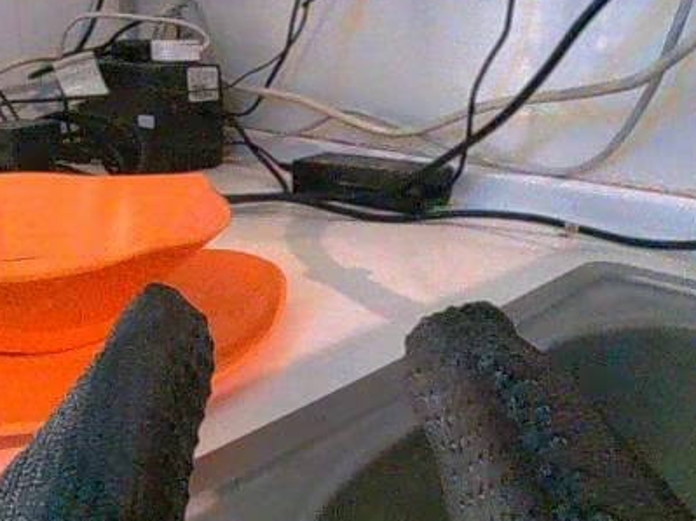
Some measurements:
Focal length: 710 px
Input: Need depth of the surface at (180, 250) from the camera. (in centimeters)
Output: 28.3
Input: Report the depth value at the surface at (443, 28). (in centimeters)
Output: 57.9
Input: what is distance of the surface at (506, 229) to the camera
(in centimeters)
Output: 54.1
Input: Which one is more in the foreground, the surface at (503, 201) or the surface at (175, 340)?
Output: surface at (175, 340)
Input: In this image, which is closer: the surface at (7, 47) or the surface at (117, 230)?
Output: surface at (117, 230)
